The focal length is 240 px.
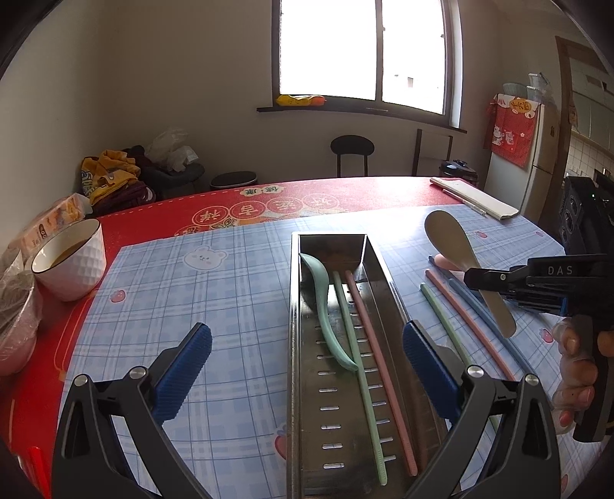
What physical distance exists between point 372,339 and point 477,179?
1.476 m

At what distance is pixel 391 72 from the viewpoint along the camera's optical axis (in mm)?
1166

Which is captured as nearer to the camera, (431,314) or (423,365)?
(423,365)

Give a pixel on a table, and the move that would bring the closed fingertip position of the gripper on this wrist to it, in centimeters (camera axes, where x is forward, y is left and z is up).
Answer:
(153,214), offset (30.6, 33.2, 12.4)

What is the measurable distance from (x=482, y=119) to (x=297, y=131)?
1.606 metres

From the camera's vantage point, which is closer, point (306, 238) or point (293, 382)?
point (293, 382)

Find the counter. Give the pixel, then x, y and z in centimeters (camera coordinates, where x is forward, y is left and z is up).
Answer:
[215,307], at (23.5, 9.5, -5.5)

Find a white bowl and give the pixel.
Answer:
[73,264]

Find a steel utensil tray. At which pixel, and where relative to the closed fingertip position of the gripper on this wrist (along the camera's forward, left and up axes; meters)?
(293, 345), offset (0.024, 0.008, -0.027)

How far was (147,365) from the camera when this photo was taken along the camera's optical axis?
0.550ft

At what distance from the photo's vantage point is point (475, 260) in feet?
0.592

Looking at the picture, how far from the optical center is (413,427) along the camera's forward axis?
0.124m

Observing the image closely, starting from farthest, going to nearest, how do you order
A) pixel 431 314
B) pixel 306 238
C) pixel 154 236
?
pixel 154 236
pixel 306 238
pixel 431 314

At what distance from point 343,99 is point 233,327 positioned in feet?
4.729

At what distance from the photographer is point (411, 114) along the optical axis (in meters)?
1.288

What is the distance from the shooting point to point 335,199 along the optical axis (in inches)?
18.72

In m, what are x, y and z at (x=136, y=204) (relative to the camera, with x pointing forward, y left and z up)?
(0.607, 0.541, 0.162)

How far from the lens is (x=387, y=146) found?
1316 mm

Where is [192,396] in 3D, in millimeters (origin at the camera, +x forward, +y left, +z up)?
(152, 92, -115)

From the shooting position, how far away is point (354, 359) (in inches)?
7.24

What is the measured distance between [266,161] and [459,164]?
1185 mm
